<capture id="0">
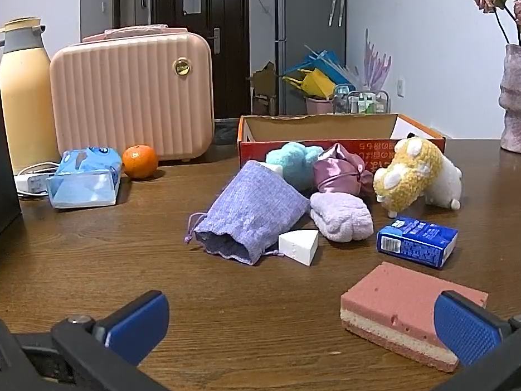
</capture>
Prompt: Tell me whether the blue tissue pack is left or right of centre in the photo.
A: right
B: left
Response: A

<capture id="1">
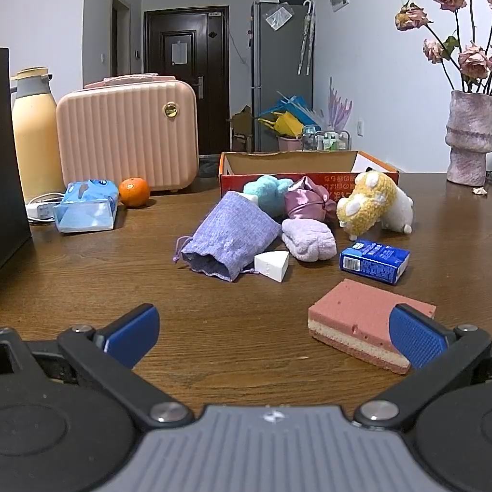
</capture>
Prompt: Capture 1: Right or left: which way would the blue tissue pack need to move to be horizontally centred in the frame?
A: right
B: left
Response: B

